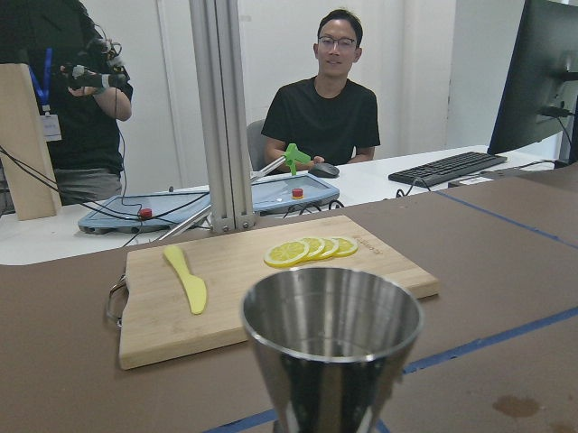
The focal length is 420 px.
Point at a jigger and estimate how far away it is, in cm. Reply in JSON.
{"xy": [331, 331], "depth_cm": 14.1}
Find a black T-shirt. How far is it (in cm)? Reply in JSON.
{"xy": [326, 128], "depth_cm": 179.3}
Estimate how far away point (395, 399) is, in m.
0.325
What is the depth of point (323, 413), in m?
0.105
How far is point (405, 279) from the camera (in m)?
0.465
